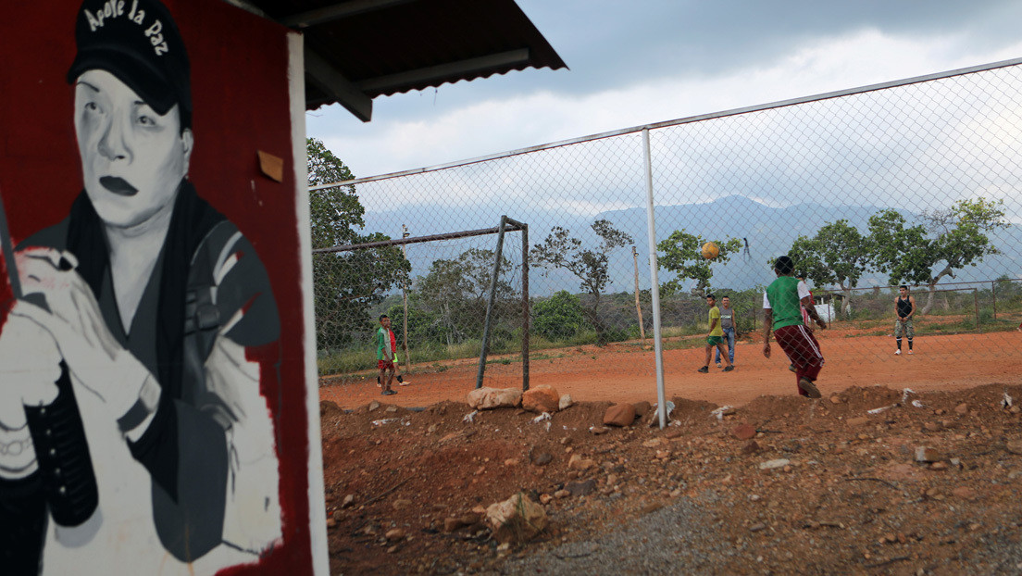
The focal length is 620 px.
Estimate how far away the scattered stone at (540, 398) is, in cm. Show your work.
Endpoints: (522, 398), (559, 398)
Actual size ≈ 36.9 cm
Size in the image = 559 - 522 = 37 px
Distance from the camera = focal length * actual size / size in the image = 620 * 36.9 / 37 = 618.3 cm
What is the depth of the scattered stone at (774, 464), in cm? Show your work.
Endpoints: (758, 466), (789, 461)
Actual size ≈ 22.3 cm
Size in the image = sqrt((789 - 758)^2 + (466 - 461)^2) = 31 px
Distance from the camera = focal length * actual size / size in the image = 620 * 22.3 / 31 = 446.0 cm
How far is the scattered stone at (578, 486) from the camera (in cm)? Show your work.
Endpoints: (564, 489), (595, 485)
Actual size ≈ 24.0 cm
Size in the image = sqrt((595 - 564)^2 + (489 - 485)^2) = 31 px
Distance from the camera = focal length * actual size / size in the image = 620 * 24.0 / 31 = 480.0 cm
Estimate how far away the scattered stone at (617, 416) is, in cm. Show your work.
Endpoints: (604, 415), (635, 415)
Actual size ≈ 28.0 cm
Size in the image = 635 - 604 = 31 px
Distance from the camera = focal length * actual size / size in the image = 620 * 28.0 / 31 = 560.0 cm
